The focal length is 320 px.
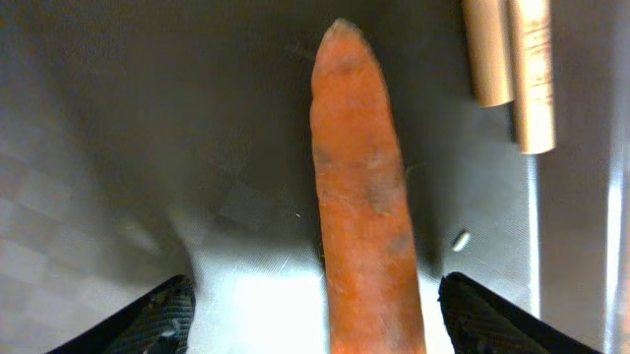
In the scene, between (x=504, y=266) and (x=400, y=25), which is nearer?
(x=400, y=25)

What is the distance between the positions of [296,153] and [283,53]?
2.6cm

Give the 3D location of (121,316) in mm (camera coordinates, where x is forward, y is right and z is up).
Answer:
(67, -41, -29)

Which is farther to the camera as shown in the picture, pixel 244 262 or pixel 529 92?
pixel 244 262

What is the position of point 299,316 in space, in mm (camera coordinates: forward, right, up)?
(104, -6, -45)

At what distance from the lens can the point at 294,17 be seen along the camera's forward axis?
0.252ft

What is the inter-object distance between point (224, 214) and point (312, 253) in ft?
0.093

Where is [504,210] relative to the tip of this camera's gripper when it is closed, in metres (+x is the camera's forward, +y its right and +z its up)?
(0.000, 0.057, 0.024)

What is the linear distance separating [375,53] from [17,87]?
0.090 metres

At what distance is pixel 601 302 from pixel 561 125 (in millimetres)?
69

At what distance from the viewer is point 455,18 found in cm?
7.8

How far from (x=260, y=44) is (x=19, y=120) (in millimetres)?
66

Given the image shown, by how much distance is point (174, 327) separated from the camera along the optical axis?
8.3 centimetres

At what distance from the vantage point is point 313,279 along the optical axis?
0.328ft

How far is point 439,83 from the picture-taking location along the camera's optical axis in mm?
83

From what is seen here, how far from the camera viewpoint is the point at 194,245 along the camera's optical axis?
0.311ft

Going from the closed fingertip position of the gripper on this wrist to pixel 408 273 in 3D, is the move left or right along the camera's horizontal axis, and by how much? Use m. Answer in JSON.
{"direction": "right", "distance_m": 0.025}

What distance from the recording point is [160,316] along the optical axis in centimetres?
7.6

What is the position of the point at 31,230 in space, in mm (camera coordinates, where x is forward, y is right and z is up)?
(92, -83, -15)

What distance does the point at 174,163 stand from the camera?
3.42 inches

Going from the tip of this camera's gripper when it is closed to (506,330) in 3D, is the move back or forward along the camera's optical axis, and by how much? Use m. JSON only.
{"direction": "back", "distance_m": 0.030}

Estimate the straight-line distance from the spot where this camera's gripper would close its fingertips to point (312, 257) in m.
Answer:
0.010

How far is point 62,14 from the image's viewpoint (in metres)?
0.075

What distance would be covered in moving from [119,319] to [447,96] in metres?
0.093
